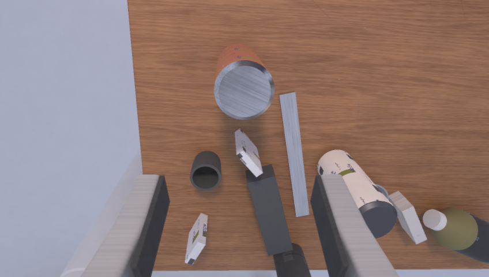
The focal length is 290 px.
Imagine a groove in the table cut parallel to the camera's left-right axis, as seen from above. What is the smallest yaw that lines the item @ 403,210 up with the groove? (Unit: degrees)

59

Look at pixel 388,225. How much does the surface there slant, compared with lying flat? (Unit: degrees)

0

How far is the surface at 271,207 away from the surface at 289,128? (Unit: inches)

5

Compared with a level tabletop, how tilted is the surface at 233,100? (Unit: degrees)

0

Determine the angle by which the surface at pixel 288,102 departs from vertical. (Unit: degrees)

90

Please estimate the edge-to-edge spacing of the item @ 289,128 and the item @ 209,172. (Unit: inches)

4

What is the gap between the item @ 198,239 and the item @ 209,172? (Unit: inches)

3

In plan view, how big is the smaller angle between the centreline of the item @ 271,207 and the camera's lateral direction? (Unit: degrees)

76

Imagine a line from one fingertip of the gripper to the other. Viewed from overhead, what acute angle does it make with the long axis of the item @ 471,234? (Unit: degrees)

27

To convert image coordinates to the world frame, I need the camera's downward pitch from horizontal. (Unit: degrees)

65

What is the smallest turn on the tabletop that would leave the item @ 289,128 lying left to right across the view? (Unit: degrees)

79

